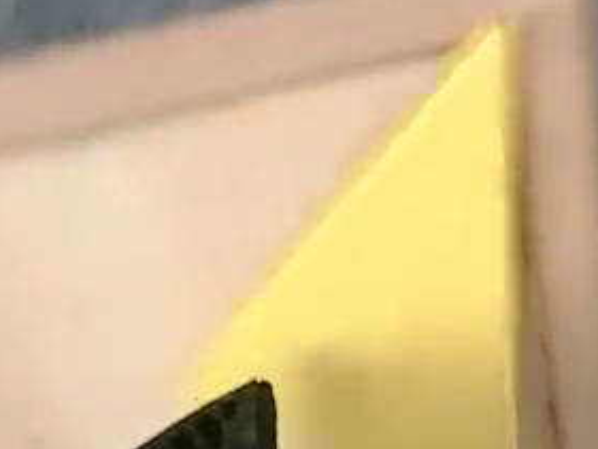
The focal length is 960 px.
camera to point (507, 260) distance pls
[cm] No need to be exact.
I'd say 14 centimeters.
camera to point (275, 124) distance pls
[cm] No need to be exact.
I'd say 14 centimeters.
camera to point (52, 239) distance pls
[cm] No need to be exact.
I'd say 14 centimeters.
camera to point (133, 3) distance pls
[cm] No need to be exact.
I'd say 14 centimeters.
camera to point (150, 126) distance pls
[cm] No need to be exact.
I'd say 14 centimeters.
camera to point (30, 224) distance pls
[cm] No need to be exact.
I'd say 14 centimeters.
